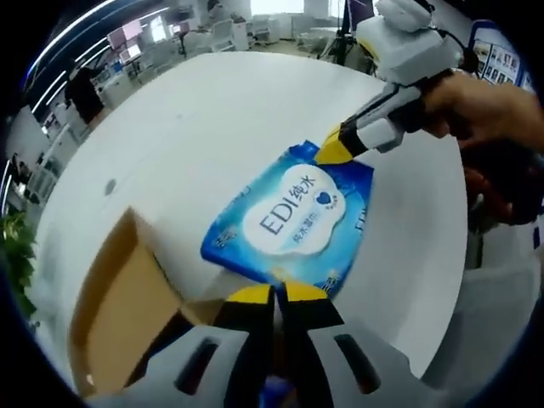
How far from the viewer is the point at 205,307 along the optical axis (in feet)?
0.321

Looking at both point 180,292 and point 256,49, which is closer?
point 180,292

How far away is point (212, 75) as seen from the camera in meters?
0.433

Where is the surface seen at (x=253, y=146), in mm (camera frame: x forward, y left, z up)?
(254, 37, 82)

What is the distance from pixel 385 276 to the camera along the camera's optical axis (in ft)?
0.524

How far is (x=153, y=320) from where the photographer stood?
12.8cm

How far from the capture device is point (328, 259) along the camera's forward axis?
0.143m

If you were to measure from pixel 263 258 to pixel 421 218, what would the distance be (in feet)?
0.704

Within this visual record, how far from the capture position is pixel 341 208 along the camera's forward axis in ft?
0.536

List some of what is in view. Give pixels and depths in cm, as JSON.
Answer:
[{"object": "table", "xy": [230, 110], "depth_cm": 31.0}, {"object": "pack", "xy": [293, 216], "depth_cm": 15.9}]

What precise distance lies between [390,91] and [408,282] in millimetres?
206

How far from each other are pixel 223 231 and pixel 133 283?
0.143 meters

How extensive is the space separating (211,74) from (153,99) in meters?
0.208

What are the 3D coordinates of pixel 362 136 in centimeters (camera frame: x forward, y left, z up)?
(13.1, -7.0, 5.5)

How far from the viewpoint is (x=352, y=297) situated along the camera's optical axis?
0.504ft

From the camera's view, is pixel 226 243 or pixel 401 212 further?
pixel 401 212

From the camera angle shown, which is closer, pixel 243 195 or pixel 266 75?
pixel 243 195

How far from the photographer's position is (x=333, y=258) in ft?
0.472
